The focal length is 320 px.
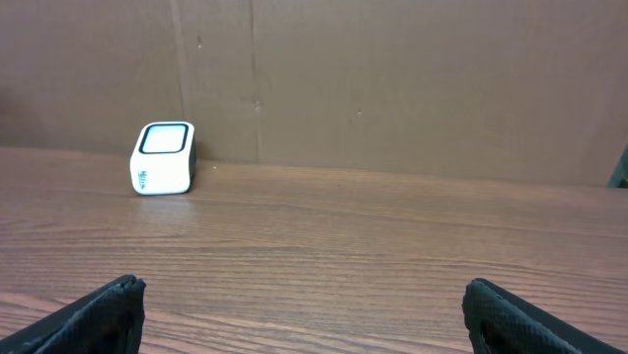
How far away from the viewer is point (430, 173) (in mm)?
622

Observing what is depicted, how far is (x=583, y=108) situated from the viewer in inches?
21.33

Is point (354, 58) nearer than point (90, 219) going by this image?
No

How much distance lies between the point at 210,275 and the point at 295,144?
1.085 ft

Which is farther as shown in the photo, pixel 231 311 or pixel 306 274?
pixel 306 274

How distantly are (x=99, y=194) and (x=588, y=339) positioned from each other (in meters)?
0.606

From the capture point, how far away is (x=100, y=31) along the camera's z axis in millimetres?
575

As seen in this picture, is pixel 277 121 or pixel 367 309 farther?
pixel 277 121

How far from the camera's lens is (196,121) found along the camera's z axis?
629mm

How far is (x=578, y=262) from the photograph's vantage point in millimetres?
397

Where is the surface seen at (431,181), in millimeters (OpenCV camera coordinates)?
(218, 8, 598)

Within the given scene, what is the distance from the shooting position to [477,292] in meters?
0.090

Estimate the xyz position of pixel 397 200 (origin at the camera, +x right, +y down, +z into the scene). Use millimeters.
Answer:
(137, 38, 526)

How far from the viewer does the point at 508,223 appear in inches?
18.56

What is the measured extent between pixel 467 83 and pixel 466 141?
0.347ft

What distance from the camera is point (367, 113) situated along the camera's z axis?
58.5 cm

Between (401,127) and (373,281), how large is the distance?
326mm
